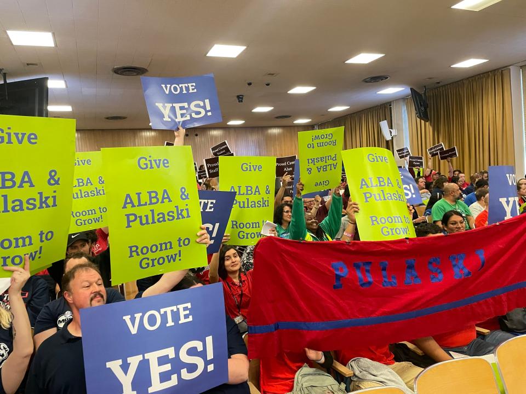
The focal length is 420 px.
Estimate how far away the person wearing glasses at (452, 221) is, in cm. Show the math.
Edges: (441, 222), (466, 222)
True size ≈ 22.8 cm
Apparent size = 466 - 441 = 25 px
Distance from the camera = focal length × true size / apparent size = 420 × 22.8 / 25 = 383.0 cm
